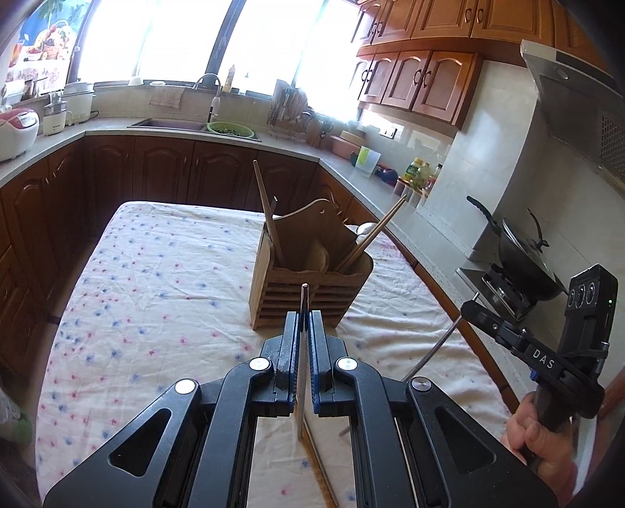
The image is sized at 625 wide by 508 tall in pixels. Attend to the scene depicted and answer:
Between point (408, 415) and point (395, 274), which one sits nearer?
point (408, 415)

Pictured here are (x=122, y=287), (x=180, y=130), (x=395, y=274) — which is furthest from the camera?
(x=180, y=130)

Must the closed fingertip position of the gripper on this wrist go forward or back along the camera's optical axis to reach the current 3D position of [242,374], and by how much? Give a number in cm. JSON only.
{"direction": "back", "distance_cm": 6.2}

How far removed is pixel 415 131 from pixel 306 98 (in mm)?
769

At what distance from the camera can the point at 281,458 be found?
193 millimetres

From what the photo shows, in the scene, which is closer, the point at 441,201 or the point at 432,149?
the point at 441,201

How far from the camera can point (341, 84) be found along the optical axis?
1610 mm

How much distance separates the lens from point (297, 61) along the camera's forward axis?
58.00 inches

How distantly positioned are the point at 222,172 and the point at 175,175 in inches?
10.49

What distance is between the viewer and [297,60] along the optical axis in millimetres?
1468

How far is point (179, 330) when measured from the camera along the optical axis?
0.286 metres

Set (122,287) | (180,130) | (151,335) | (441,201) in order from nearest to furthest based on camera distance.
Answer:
(151,335) < (122,287) < (441,201) < (180,130)

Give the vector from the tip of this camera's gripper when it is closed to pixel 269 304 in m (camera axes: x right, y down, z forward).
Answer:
(-0.041, 0.027, 0.179)

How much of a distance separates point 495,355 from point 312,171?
1277mm

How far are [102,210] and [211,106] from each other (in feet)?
3.180

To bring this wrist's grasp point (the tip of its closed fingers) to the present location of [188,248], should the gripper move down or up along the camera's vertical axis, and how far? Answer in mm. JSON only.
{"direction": "up", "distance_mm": 51}

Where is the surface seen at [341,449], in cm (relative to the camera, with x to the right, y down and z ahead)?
(4.9, 23.0, 21.7)

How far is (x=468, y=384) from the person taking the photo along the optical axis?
33.8 cm

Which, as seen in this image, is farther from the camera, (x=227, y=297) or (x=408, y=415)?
(x=227, y=297)

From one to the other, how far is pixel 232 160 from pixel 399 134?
1.147 m

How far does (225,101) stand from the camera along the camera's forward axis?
1.384 m

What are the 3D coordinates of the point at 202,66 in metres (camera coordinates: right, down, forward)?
(-0.757, -1.457, 1.306)

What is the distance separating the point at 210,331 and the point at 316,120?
164.7cm

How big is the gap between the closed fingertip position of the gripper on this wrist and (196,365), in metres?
0.205

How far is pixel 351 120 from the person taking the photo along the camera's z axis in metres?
1.789

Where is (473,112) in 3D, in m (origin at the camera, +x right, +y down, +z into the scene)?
(0.743, -0.620, 0.696)

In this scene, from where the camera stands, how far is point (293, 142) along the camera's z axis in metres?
1.529
